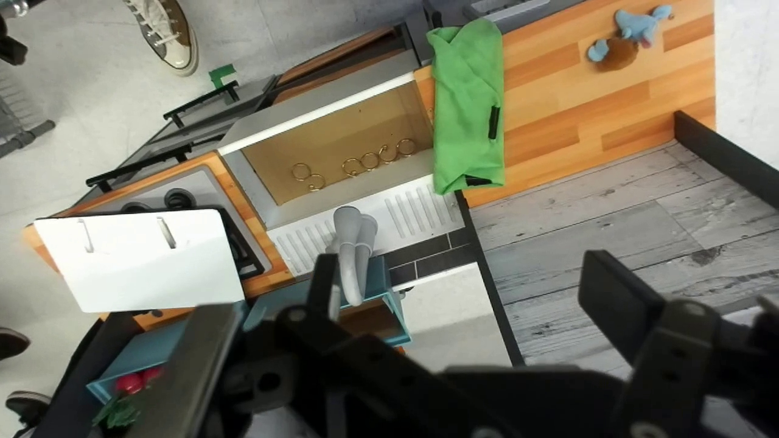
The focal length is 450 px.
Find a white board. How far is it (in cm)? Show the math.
Pixel: (139, 261)
Opposite edges: (57, 266), (231, 256)
Size in pixels = √((231 - 57)² + (266 - 256)²) = 174 px
True size ≈ 30.4 cm
Distance from the camera = focal length · true size / size in pixels = 450 · 30.4 / 174 = 78.6 cm
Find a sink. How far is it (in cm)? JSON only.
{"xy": [359, 189], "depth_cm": 79.0}
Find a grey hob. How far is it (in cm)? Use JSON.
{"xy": [212, 189], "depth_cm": 72.2}
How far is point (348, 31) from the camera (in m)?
1.119
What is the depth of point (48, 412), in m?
0.704
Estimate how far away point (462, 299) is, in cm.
171.0
